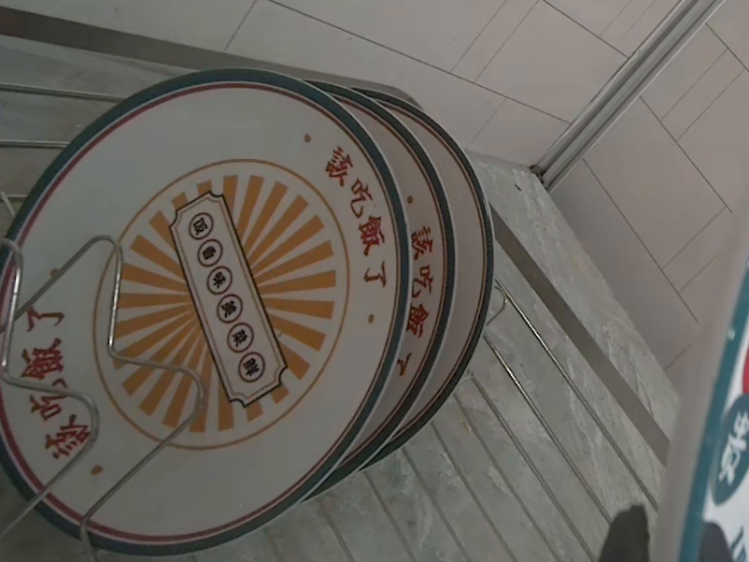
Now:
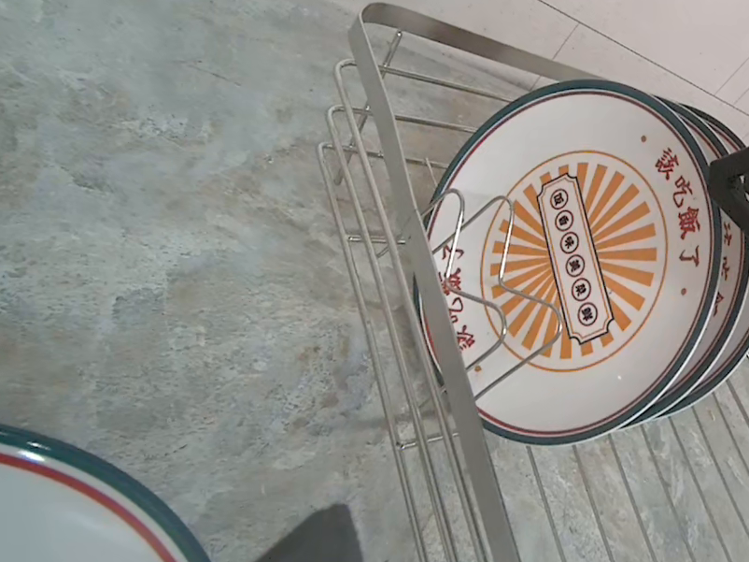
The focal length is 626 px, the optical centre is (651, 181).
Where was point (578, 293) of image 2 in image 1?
[236, 342]
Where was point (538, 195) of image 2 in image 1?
[171, 225]
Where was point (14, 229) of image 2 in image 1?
out of view
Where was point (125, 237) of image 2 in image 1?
out of view
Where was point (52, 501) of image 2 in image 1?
out of view
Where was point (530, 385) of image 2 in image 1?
[176, 475]
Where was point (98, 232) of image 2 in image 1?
out of view
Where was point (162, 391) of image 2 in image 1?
out of view
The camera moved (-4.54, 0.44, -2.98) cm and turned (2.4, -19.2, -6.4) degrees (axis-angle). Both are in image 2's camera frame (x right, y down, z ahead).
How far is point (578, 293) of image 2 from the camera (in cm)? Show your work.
Match in image 1: (236, 342)
Lens distortion: small, but non-square pixels can throw off triangulation
Depth by eye ≈ 32.9 cm
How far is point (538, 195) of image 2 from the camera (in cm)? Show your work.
Match in image 1: (171, 225)
Lens distortion: small
Without the rotation = (171, 225) rotated by (-2.4, 19.2, 6.4) degrees = (441, 208)
Disparity in x = 441 − 538 = -97 px
Pixels from centre = 441 − 651 = -210 px
Depth = (focal length × move right − pixels from centre × move ahead) ÷ disparity = (626 × (-4.54) − (-210) × (-2.98)) ÷ (-97) = (-2842.04 − 625.8) ÷ (-97) = -3467.84 ÷ (-97) = 35.8 cm
